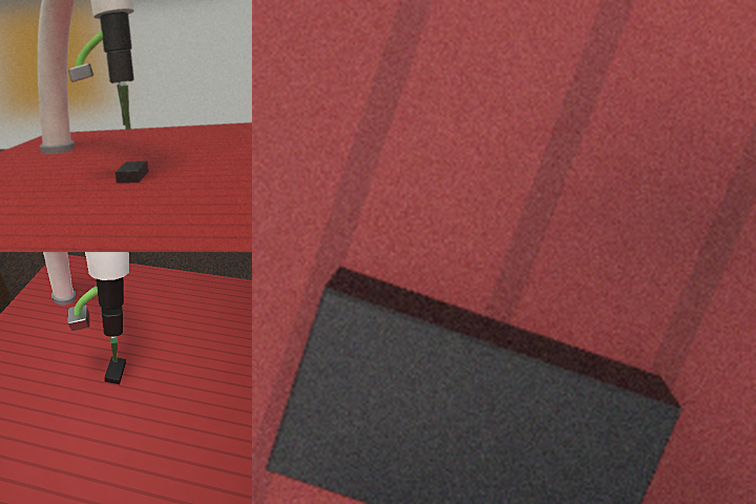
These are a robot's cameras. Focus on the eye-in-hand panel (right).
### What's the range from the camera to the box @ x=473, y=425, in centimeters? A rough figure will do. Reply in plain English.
The camera sees the box @ x=473, y=425 at a depth of 17 centimetres.

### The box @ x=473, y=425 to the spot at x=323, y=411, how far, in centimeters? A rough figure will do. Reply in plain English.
The spot at x=323, y=411 lies at a distance from the box @ x=473, y=425 of about 3 centimetres.

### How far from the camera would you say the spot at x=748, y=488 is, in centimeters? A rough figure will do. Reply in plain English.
The spot at x=748, y=488 lies at roughly 20 centimetres from the camera.

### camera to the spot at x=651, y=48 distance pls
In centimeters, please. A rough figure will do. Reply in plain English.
The z-distance from the camera to the spot at x=651, y=48 is 18 centimetres.

